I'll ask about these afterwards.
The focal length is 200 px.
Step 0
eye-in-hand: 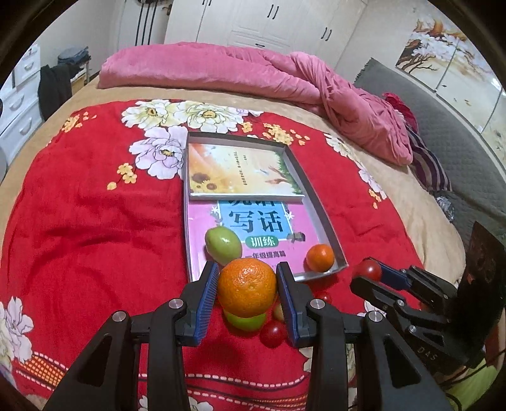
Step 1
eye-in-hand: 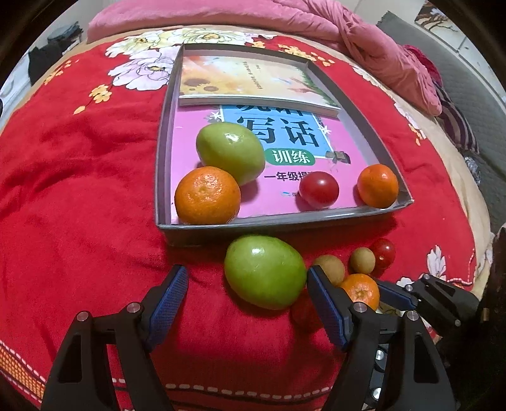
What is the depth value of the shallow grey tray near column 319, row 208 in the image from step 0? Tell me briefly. Around 32.8 centimetres.
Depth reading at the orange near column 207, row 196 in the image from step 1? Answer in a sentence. It's roughly 10.0 centimetres from the lens.
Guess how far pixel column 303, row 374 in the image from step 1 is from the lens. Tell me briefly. 10.1 centimetres.
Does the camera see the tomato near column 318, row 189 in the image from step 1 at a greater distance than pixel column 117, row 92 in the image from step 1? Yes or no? No.
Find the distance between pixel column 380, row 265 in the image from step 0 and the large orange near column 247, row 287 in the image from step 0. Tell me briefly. Roughly 13.9 centimetres.
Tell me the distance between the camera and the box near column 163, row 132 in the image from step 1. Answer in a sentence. The box near column 163, row 132 in the image from step 1 sits about 12.1 centimetres away.
